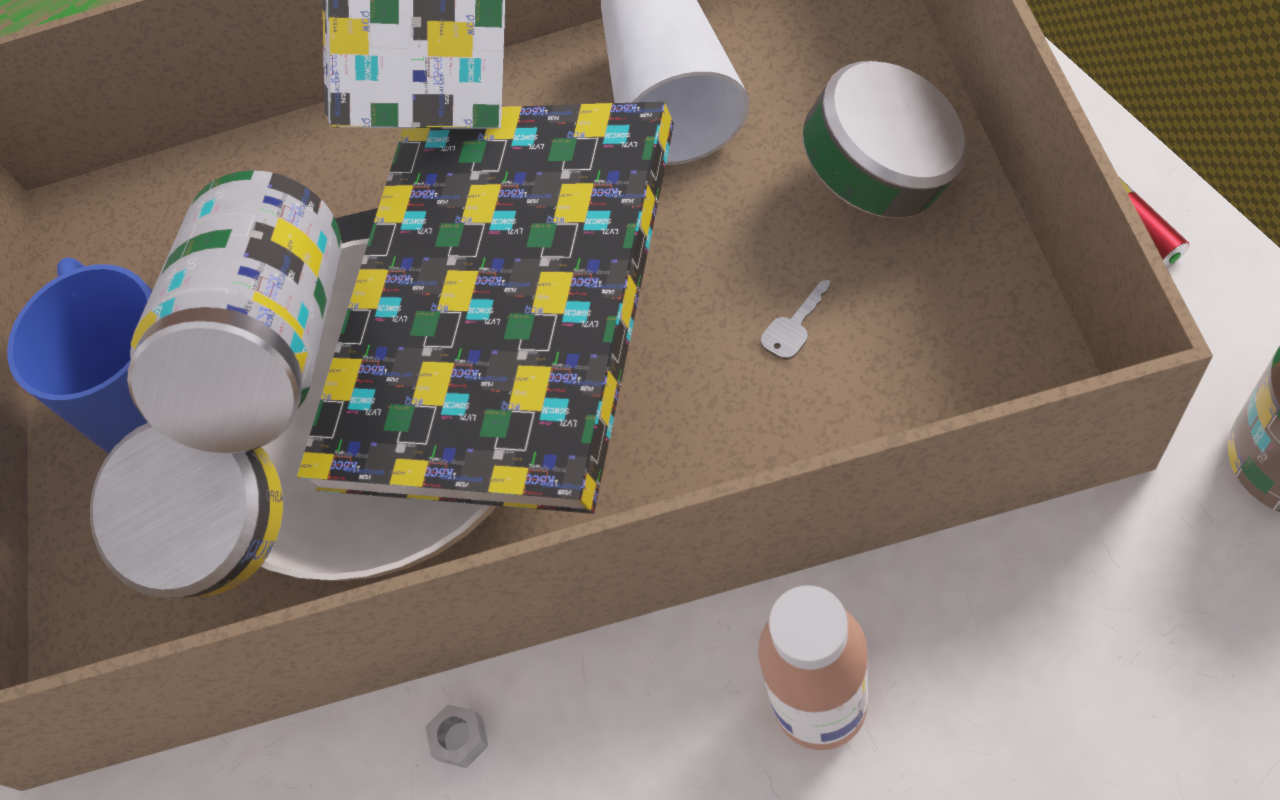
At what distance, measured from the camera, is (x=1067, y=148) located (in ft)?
2.00

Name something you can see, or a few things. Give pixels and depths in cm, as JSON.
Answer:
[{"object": "nut", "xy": [442, 728], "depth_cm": 62.5}, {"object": "jar", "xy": [237, 314], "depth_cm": 54.4}]

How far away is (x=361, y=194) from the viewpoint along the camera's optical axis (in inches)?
31.09

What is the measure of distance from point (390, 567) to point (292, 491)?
0.376 ft

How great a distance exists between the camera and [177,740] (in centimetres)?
64.2

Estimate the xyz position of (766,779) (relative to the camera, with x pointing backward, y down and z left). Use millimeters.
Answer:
(-597, 179, -60)

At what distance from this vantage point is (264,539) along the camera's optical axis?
23.60 inches

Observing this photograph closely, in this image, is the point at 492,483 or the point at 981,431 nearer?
the point at 981,431

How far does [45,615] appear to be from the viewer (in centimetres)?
69.4

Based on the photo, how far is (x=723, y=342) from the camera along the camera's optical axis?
2.303ft

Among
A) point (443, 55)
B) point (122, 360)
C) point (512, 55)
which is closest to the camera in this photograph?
point (443, 55)

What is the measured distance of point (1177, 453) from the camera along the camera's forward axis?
636mm

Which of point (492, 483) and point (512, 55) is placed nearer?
point (492, 483)

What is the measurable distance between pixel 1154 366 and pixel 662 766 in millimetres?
289

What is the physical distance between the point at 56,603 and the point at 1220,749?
0.60 metres

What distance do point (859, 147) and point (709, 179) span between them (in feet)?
0.40

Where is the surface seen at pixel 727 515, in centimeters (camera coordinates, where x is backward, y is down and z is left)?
(-55.5, 5.0, -3.8)

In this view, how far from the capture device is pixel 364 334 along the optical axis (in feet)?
2.12
